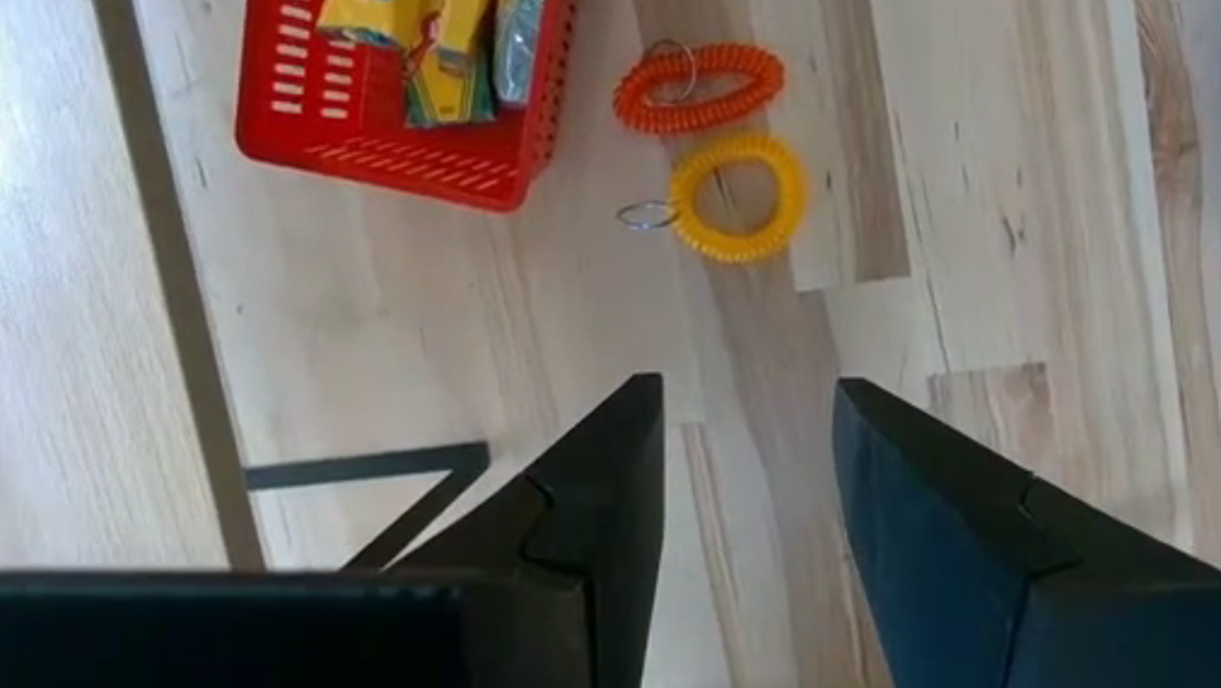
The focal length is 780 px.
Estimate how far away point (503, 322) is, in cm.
33.5
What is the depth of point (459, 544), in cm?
6.2
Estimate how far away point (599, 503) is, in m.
0.069
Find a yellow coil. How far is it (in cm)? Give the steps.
Position in the image: (727, 247)
Edge pixels: (669, 199), (804, 199)
Apparent size = 804 - 669 = 135 px
True size ≈ 5.2 cm
Distance = focal length × true size / apparent size = 780 × 5.2 / 135 = 30.0 cm
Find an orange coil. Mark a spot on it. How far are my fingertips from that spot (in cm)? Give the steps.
Where the fingertips would meet: pixel (749, 425), depth ≈ 11.0 cm
Orange coil: pixel (674, 68), depth ≈ 29.7 cm
Forward = object depth - fingertip depth = 29.7 - 11.0 = 18.7 cm
Right of the fingertips ≈ -1.1 cm
Down from the fingertips ≈ -10.3 cm
Total distance = √(forward² + right² + down²) = √(18.7² + (-1.1)² + (-10.3)²) = 21.4 cm
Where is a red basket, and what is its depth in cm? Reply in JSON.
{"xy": [319, 97], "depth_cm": 31.0}
